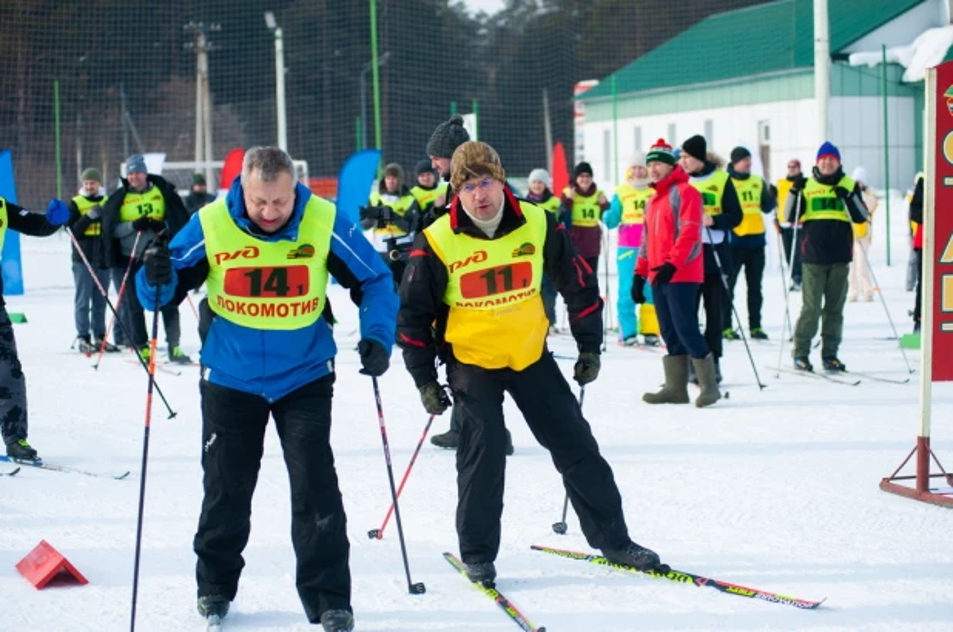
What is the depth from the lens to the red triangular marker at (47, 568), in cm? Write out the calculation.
Edges: (39, 541), (83, 585)
True span across the view ≈ 21.8 cm
Span in pixels = √((83 - 39)² + (585 - 541)²) = 62 px
Focal length ≈ 2480 px
Distance = focal length · true span / span in pixels = 2480 · 21.8 / 62 = 872.0 cm
